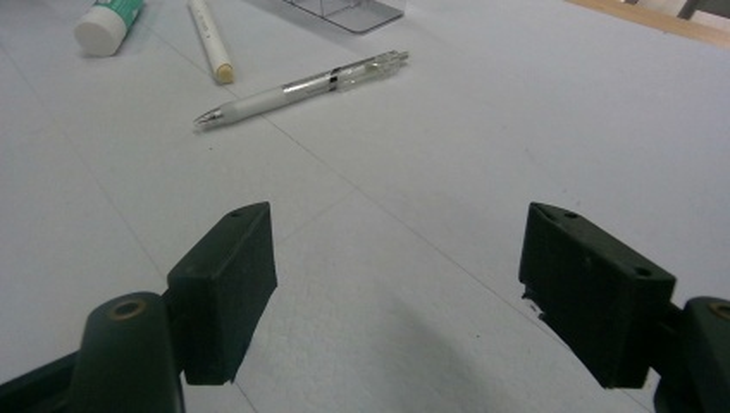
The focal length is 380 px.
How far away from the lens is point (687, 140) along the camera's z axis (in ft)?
0.704

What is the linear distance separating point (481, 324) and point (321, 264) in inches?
2.69

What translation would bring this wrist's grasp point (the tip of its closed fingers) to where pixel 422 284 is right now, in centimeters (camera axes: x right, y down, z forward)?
(1.5, 2.6, 4.1)

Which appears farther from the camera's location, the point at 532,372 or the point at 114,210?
the point at 114,210

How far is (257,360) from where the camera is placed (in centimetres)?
13.3

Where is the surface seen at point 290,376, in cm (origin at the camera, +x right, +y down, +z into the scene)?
(-2.6, 6.0, 13.0)

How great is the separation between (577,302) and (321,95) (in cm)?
19.8

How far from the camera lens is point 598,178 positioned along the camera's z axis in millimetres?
194

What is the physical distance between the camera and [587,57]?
0.273 meters

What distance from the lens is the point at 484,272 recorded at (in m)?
0.157

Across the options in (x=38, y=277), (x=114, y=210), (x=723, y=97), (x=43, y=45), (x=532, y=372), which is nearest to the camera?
(x=532, y=372)

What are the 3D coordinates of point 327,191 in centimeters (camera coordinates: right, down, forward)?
(-1.8, -0.7, 18.6)

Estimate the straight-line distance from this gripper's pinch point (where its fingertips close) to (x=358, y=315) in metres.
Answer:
0.049

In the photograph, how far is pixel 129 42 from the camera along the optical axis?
0.284 metres

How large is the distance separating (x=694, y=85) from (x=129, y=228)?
13.89 inches

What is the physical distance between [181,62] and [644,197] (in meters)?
0.298

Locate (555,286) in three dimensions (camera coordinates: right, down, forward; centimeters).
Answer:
(4.5, 1.9, 8.7)

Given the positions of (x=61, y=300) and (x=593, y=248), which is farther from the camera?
(x=61, y=300)

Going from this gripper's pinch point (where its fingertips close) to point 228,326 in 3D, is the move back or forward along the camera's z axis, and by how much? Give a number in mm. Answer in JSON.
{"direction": "back", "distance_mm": 43}

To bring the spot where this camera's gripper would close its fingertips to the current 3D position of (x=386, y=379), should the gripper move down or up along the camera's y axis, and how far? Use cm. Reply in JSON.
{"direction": "down", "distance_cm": 5.4}

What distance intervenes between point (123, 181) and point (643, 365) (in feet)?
0.711

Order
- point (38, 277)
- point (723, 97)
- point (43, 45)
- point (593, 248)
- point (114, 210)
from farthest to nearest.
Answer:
point (43, 45) > point (723, 97) > point (114, 210) > point (38, 277) > point (593, 248)

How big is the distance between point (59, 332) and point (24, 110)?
167 mm

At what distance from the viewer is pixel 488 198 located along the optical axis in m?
0.184

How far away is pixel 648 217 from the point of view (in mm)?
177

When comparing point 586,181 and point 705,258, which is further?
point 586,181

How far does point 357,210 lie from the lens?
0.178 meters
